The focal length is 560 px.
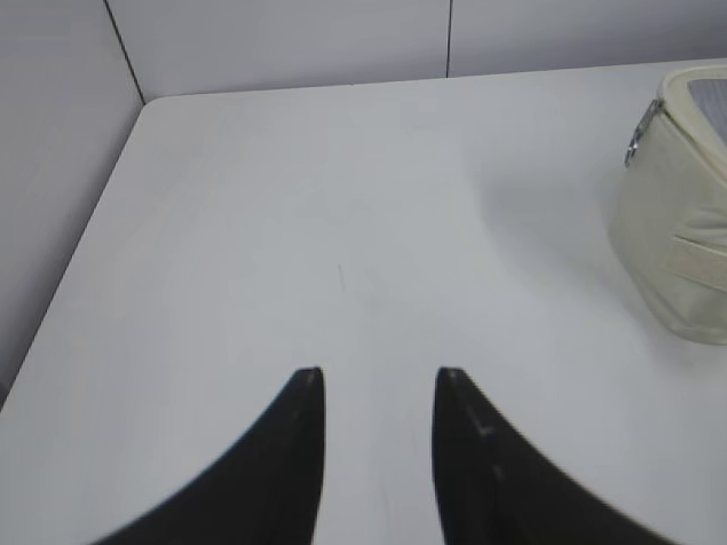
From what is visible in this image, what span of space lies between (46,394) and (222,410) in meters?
0.131

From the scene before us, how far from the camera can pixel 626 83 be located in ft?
2.120

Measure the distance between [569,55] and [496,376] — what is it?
48.8 cm

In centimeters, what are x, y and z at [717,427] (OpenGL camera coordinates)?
(22.5, -9.8, -36.4)

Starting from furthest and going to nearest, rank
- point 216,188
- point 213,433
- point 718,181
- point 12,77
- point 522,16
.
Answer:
point 522,16, point 216,188, point 12,77, point 213,433, point 718,181

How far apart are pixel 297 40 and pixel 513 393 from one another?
0.485 meters

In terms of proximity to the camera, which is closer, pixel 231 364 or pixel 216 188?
pixel 231 364

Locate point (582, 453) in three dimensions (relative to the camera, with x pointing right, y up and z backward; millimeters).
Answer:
(136, -113, -357)

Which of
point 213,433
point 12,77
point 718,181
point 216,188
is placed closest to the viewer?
point 718,181

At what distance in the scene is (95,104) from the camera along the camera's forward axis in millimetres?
590

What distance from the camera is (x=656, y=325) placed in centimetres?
41.8

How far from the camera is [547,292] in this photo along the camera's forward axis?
44.6cm

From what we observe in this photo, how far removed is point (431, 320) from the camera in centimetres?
43.3

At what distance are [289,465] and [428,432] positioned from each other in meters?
0.304

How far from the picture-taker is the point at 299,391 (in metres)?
0.104

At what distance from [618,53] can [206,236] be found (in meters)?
0.557

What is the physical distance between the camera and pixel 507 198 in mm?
523

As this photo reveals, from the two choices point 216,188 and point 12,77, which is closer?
point 12,77

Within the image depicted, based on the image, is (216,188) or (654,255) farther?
(216,188)

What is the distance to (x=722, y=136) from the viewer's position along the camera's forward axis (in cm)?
35.9

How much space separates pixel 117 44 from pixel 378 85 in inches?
11.93

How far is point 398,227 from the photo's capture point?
505 millimetres

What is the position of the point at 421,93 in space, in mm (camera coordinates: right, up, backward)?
(69, 211, -657)
